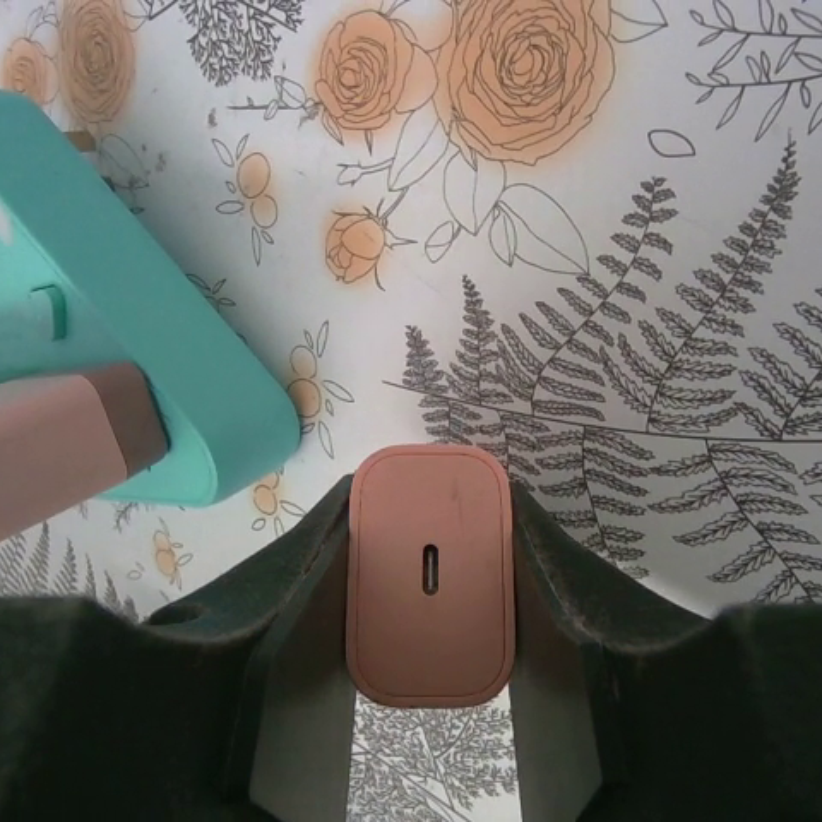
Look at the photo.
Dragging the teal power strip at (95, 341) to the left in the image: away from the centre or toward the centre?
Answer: Away from the centre
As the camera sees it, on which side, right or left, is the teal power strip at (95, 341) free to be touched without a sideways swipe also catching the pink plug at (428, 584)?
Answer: Left
